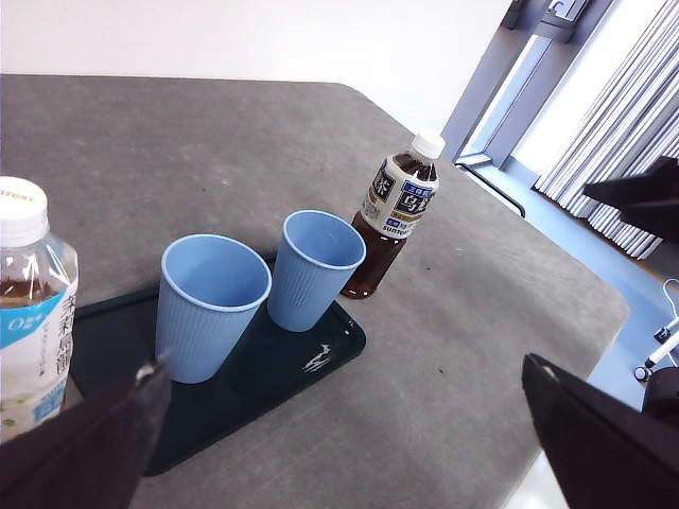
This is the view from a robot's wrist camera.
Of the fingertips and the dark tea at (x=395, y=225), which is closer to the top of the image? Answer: The dark tea at (x=395, y=225) is closer to the top edge than the fingertips.
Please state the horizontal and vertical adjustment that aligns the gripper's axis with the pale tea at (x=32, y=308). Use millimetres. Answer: In the end effector's frame, pointing the fingers straight at the pale tea at (x=32, y=308) calls for a shift of 145 millimetres to the left and 29 millimetres down.
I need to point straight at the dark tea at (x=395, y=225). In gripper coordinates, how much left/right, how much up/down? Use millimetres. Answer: It's 50 millimetres to the right and 80 millimetres down.
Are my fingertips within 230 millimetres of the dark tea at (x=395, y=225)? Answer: no
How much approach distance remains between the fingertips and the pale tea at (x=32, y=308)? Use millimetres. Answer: 94 millimetres.
